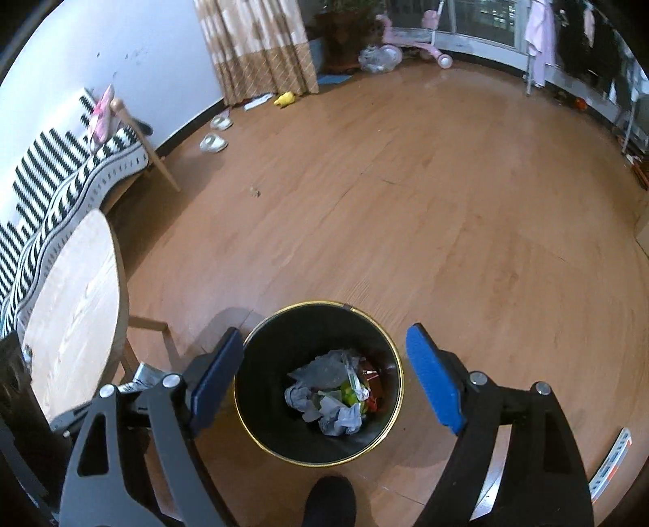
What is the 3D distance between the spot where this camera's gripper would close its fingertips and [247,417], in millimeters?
283

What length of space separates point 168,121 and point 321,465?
2.17 m

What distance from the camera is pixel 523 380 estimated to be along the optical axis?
42.4cm

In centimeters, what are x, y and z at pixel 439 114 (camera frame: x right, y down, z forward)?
(60.3, -80.6, 104.4)

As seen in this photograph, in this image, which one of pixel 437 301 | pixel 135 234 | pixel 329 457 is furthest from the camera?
pixel 135 234

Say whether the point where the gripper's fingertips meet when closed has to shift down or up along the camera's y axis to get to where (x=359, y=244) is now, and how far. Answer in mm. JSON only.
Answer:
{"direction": "up", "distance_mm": 101}

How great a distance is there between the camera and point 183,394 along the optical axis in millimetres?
72

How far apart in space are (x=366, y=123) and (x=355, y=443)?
1.26 metres

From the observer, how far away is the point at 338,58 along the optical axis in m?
1.52

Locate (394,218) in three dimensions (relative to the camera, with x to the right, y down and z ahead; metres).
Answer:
(0.213, -0.148, 0.742)

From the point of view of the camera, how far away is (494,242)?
0.63m

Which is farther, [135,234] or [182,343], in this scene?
[135,234]

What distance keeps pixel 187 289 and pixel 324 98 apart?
1.39 metres

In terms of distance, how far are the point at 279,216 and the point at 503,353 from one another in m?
0.81

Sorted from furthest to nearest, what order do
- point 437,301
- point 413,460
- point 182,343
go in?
point 182,343 > point 437,301 > point 413,460

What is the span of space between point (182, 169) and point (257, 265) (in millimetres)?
1019

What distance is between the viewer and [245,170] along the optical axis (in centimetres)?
105.5

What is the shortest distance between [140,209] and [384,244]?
139.8 cm

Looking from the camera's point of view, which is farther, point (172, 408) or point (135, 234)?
point (135, 234)

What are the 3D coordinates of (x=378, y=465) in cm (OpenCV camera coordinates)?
(11.7, 44.7, 41.7)

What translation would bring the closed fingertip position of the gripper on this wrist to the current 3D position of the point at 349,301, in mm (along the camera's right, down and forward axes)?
(60, 54, 507)

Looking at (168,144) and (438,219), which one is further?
(168,144)

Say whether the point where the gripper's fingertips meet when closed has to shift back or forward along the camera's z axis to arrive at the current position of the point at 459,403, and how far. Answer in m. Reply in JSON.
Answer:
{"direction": "back", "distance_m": 0.062}

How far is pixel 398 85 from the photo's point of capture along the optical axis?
1.32m

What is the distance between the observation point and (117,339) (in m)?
0.19

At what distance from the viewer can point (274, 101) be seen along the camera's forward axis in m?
1.45

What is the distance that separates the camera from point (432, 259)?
648mm
